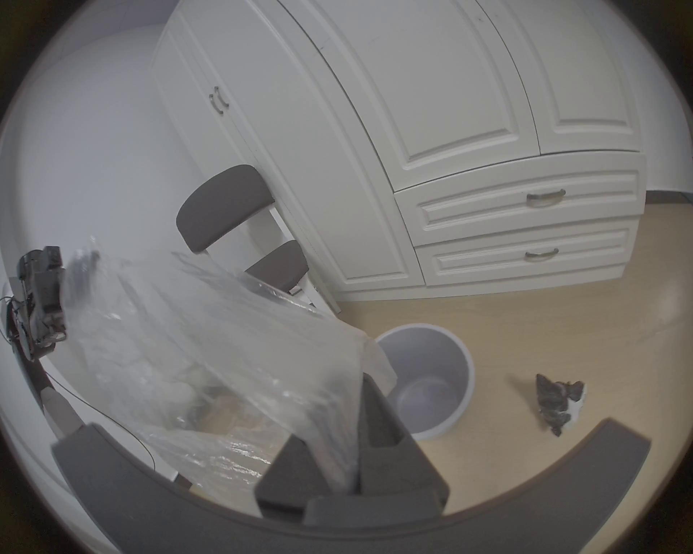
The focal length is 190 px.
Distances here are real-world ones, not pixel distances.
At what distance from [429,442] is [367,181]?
28.05 inches

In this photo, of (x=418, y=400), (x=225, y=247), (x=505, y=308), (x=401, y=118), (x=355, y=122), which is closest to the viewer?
(x=401, y=118)

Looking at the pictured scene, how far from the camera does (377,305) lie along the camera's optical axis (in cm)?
83.5

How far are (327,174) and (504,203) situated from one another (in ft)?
1.64

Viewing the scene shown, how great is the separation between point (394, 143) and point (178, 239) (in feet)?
3.61

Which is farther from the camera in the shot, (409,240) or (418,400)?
(409,240)

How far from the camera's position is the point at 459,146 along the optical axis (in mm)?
341

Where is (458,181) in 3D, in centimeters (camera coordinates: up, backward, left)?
(23.5, -38.9, -27.8)

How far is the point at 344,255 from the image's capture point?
2.410 feet

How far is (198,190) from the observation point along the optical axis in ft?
1.76

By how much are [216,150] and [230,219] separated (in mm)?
353

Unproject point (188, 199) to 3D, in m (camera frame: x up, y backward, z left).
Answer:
(0.291, -0.535, 0.589)

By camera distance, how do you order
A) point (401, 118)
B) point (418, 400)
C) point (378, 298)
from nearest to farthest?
point (401, 118) < point (418, 400) < point (378, 298)

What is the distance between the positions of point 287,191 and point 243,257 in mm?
575

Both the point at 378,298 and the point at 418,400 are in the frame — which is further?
the point at 378,298

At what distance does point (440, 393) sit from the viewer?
1.395 feet

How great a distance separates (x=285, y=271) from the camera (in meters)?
0.41

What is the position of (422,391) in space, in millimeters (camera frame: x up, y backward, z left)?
(-320, -457, -215)

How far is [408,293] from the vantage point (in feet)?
2.45

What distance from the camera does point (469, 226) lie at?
45.0 cm

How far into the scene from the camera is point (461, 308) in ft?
1.98

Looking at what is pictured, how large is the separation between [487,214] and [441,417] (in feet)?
1.77

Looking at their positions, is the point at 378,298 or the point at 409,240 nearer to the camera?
the point at 409,240
